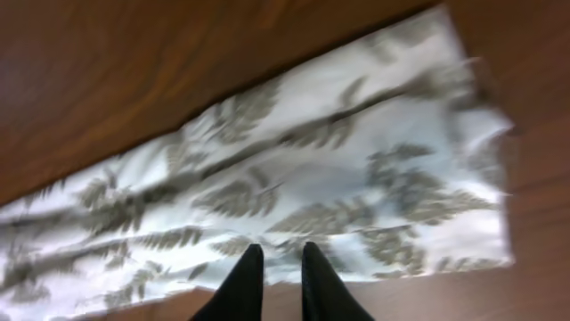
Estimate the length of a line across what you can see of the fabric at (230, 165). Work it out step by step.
Real span ≈ 48.8 cm
Edges: (45, 188), (500, 134)
Apparent span = √((500 − 45)² + (188 − 134)²) = 458 px
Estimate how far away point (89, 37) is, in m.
0.28
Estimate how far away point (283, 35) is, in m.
0.24
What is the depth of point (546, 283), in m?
0.27
